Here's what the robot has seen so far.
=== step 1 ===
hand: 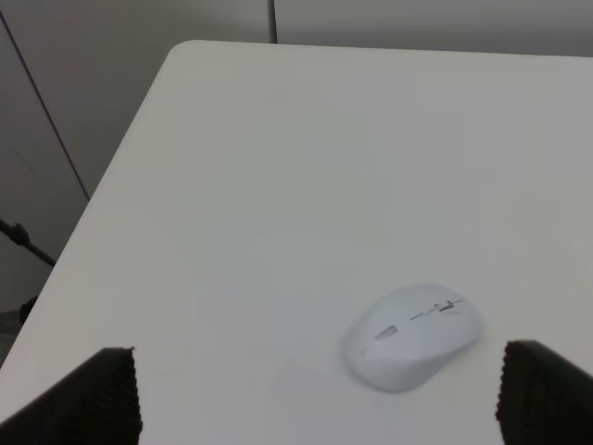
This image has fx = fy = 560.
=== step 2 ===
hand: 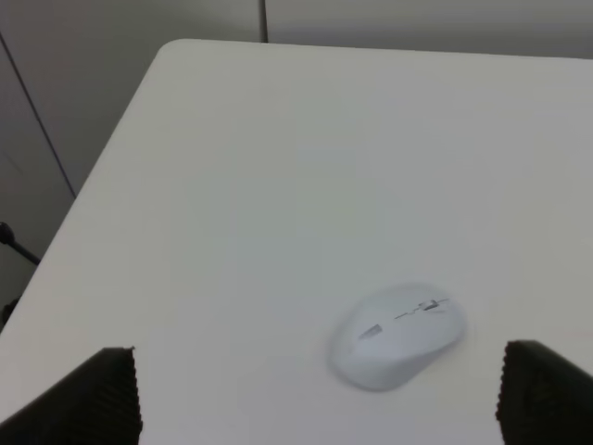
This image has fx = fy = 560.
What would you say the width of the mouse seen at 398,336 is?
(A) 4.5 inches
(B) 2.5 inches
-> B
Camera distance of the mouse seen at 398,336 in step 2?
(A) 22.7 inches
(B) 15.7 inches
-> B
